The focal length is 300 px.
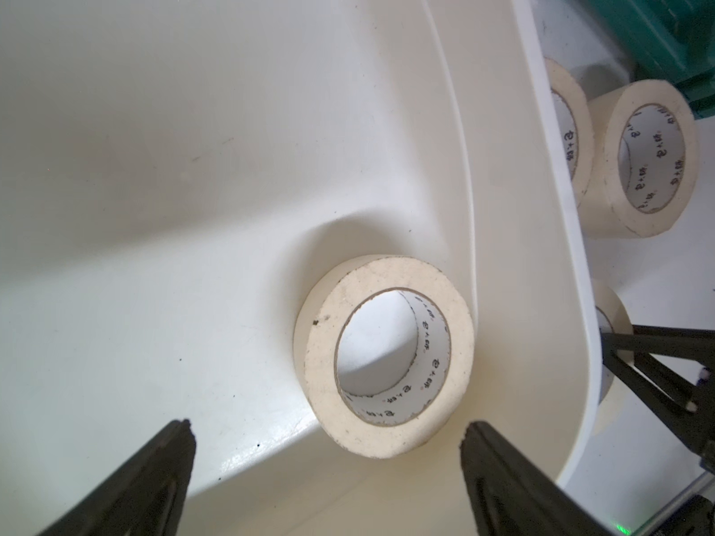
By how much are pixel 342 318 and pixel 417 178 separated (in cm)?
11.2

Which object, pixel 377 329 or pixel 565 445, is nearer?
pixel 565 445

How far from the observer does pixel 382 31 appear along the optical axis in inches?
7.92

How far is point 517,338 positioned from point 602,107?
0.616ft

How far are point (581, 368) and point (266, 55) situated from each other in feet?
0.797

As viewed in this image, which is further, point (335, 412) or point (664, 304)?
point (664, 304)

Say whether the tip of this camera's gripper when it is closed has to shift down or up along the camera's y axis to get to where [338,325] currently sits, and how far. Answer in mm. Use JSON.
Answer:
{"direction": "up", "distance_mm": 20}

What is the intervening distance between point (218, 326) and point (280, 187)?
0.296 feet

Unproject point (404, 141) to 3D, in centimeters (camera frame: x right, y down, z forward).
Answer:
(3.1, -8.3, 21.4)

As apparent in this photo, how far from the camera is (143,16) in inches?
5.97

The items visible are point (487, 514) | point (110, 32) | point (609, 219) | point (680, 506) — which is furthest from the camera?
point (680, 506)

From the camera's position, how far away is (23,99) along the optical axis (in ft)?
0.443

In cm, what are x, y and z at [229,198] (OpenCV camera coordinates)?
(-7.9, -3.9, 17.5)

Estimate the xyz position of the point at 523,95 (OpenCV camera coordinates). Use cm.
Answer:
(7.9, -7.8, 15.2)

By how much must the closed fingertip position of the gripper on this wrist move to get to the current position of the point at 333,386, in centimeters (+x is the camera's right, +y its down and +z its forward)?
(-0.5, 1.3, 7.5)

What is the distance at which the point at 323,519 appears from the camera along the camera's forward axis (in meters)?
0.182

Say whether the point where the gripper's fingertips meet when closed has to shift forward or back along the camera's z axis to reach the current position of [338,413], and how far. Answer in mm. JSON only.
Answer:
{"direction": "forward", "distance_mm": 77}

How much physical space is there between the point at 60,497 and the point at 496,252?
0.289m

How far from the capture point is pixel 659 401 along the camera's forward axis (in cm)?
21.7

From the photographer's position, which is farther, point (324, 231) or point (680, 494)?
point (680, 494)

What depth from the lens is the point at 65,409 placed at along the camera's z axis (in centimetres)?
15.1

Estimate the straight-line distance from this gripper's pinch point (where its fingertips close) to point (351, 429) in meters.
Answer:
0.088

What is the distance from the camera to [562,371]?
0.581 ft

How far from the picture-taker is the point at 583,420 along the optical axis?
167mm

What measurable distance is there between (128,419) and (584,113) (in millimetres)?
362

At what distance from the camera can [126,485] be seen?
0.062m

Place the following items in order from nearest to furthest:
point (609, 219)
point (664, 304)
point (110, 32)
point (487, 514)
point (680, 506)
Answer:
point (487, 514) < point (110, 32) < point (609, 219) < point (664, 304) < point (680, 506)
